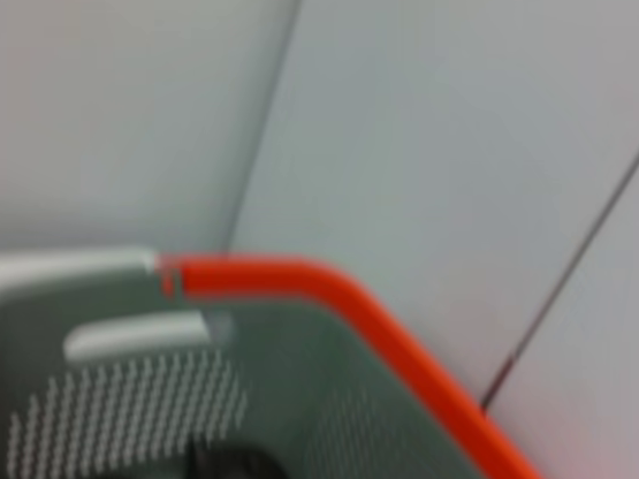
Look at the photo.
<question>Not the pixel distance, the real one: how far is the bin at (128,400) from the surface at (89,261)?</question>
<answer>Around 12.5 inches, point to point.</answer>
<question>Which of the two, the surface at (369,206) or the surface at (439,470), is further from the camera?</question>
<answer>It's the surface at (369,206).</answer>
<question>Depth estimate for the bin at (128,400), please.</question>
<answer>17.6 inches, roughly.</answer>
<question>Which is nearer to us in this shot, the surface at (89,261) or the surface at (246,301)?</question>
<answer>The surface at (246,301), I think.</answer>
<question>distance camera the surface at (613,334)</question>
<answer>It's roughly 16.7 inches from the lens.</answer>
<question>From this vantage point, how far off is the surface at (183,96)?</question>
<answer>27.3 inches, roughly.</answer>
